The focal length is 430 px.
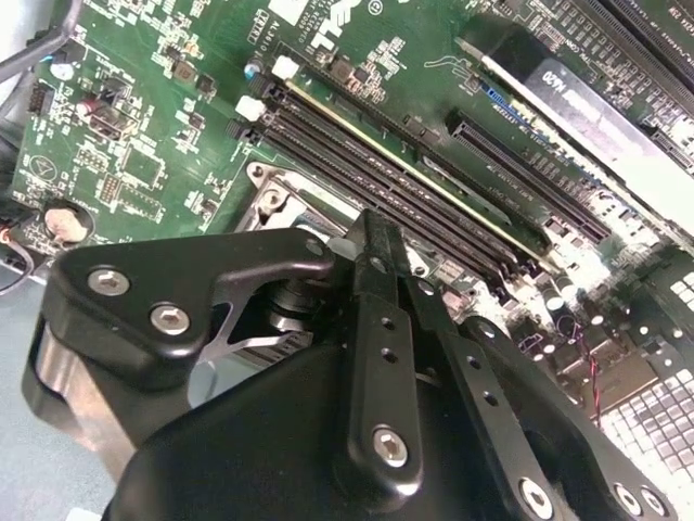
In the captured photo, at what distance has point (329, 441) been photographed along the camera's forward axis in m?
0.068

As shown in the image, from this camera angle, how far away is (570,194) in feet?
0.642

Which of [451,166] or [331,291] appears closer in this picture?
[331,291]

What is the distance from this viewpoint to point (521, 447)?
0.073 metres

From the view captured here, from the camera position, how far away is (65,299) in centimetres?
6.5

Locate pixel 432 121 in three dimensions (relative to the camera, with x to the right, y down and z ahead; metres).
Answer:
(0.037, -0.058, 0.181)

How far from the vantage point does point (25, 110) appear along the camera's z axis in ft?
0.664

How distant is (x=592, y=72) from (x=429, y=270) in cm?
11.1

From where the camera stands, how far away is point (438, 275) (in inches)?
8.86

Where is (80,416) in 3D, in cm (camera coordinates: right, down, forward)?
(-4.4, 2.6, 7.0)

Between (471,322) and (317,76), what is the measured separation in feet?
0.372

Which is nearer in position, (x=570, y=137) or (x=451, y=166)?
(x=570, y=137)

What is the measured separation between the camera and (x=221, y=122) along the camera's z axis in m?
0.187

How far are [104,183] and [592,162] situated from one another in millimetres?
205

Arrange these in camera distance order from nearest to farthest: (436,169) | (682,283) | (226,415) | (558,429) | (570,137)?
(226,415) → (558,429) → (570,137) → (436,169) → (682,283)

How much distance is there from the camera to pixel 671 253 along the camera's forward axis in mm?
210

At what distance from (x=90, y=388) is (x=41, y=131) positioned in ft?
0.586

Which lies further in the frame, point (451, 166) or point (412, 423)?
point (451, 166)

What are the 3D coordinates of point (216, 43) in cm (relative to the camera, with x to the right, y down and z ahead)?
(-5.1, -8.5, 16.9)

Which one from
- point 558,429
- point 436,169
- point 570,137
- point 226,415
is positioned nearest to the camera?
point 226,415

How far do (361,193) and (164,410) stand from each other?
0.145 m

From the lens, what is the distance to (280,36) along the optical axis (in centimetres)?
16.7

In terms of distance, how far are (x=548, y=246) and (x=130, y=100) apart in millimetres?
194
